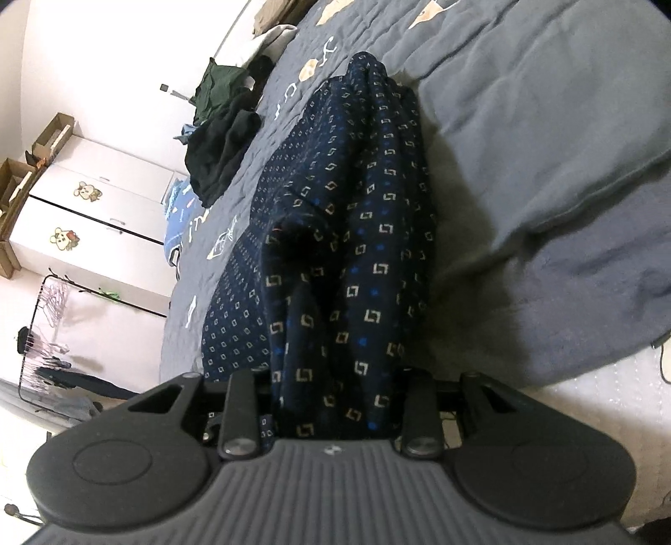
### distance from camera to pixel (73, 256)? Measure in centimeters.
164.9 centimeters

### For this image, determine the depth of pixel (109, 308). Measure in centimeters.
205.7 centimeters

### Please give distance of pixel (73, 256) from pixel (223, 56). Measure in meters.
1.697 meters

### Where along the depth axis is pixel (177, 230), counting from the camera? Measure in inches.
46.6 inches

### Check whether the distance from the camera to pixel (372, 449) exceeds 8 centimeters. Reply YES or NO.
NO

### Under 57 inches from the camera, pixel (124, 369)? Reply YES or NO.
NO

